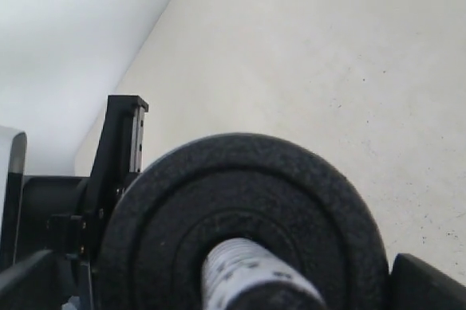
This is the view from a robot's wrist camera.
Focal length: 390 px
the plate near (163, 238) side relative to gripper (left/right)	left
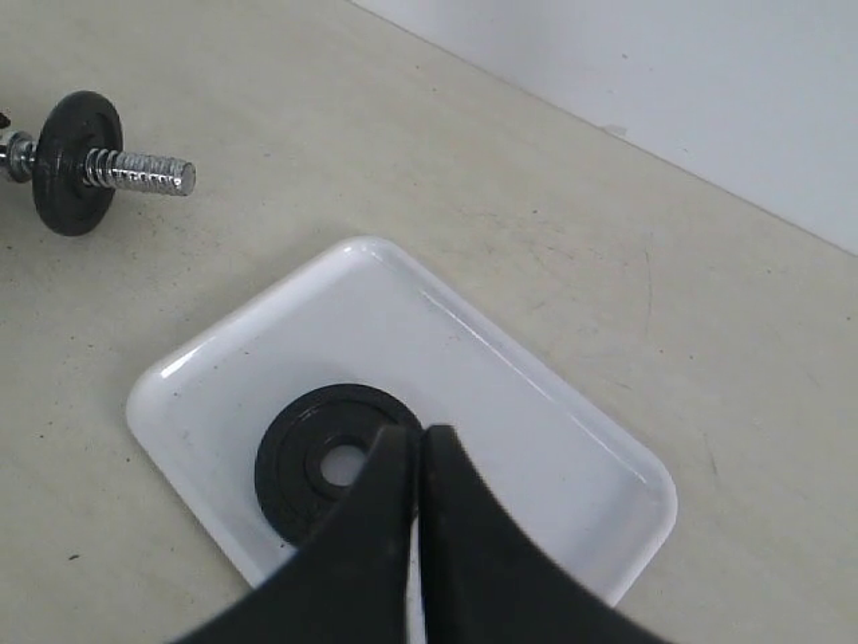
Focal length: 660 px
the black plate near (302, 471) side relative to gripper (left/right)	left
